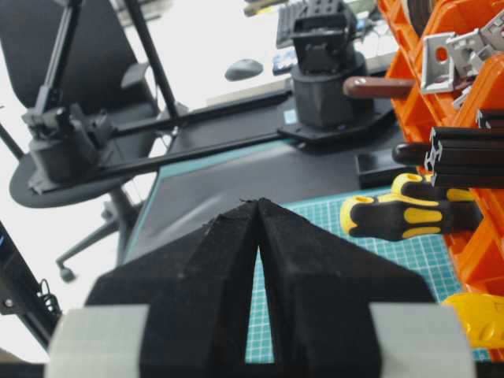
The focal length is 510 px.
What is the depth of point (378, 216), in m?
0.346
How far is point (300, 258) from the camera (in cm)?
7.0
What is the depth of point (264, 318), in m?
0.492
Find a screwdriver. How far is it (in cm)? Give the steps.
Location: (390, 216)
Edges: (410, 198), (410, 237)
Apparent size = 237 - 198 = 39 px
Actual size ≈ 2.7 cm
Distance from the camera = focal length · actual size / apparent size = 510 · 2.7 / 39 = 35.3 cm
